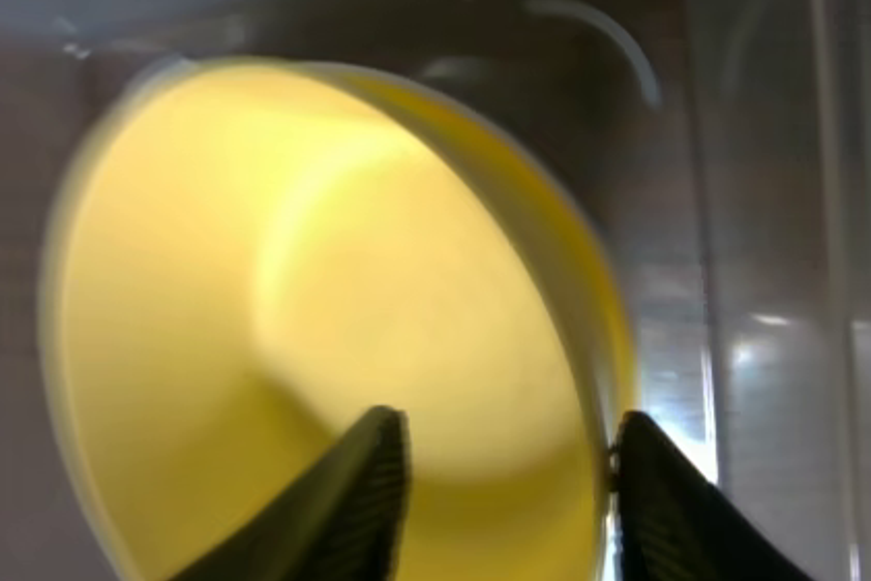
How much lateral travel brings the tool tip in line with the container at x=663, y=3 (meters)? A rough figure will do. right: 0.04 m
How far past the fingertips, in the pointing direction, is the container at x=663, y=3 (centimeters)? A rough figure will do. around 9 cm
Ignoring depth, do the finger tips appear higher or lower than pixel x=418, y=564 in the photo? higher
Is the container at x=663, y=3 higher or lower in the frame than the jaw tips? higher
